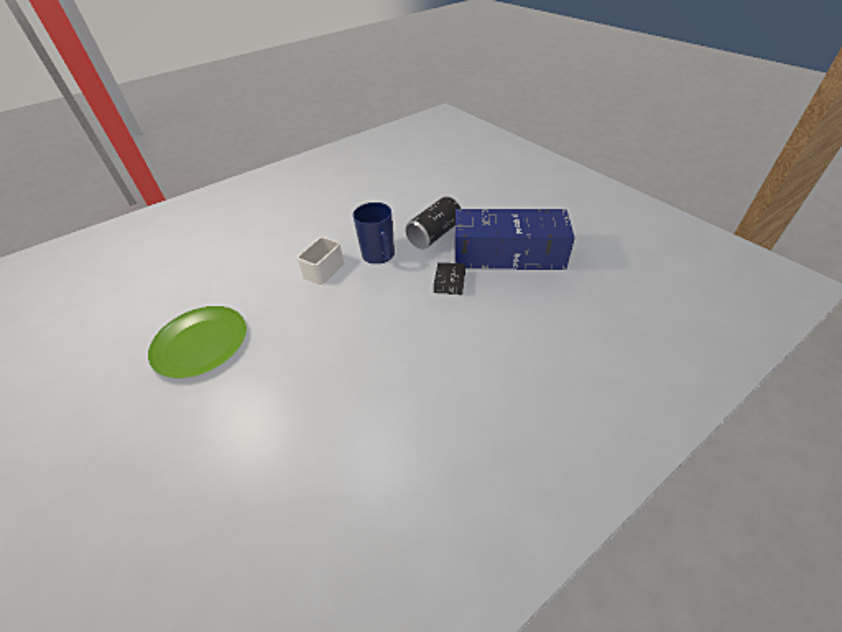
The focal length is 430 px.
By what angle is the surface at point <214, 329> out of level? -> About 0°
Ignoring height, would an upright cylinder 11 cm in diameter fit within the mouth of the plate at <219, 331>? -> Yes
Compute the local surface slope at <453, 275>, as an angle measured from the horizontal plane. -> About 0°
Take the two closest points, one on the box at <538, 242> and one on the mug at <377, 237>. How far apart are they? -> About 12 cm
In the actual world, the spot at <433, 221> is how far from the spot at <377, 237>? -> About 13 cm
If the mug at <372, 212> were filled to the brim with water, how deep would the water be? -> About 9 cm
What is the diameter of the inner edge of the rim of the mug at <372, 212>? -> About 7 cm
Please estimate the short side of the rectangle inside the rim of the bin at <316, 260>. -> About 5 cm
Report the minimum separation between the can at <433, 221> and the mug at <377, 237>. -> About 3 cm
